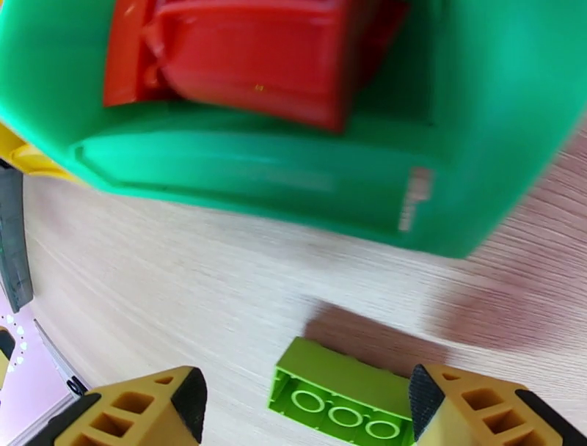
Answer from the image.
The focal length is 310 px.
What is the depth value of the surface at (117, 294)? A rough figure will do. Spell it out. seven inches
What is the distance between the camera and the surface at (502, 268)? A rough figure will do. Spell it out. three inches
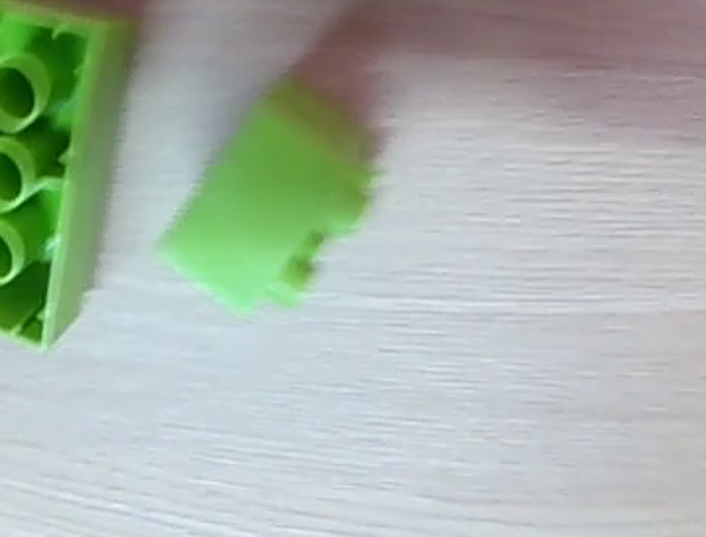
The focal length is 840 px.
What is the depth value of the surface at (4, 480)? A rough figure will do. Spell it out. eight inches
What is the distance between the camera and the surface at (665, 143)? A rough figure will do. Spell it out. six inches
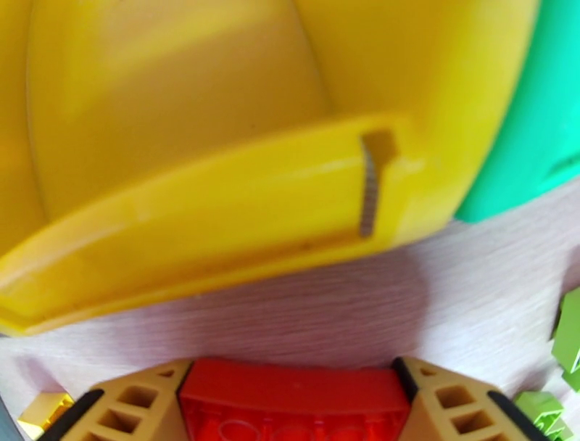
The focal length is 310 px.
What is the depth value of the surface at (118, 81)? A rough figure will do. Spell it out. three inches
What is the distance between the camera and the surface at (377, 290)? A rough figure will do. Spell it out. three inches
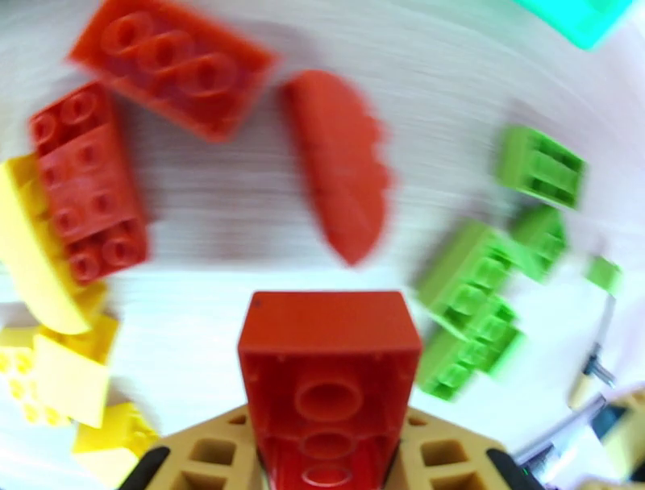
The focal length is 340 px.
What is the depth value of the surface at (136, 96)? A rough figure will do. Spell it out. three inches
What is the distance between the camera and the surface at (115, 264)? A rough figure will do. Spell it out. four inches
